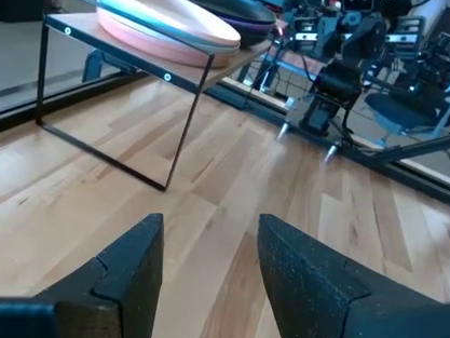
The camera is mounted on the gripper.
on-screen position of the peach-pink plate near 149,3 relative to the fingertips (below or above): Above.
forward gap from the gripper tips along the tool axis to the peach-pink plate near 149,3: 29.3 centimetres.
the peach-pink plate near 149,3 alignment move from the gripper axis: 4.6 centimetres left, 9.3 centimetres up.
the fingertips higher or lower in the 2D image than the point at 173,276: Higher.
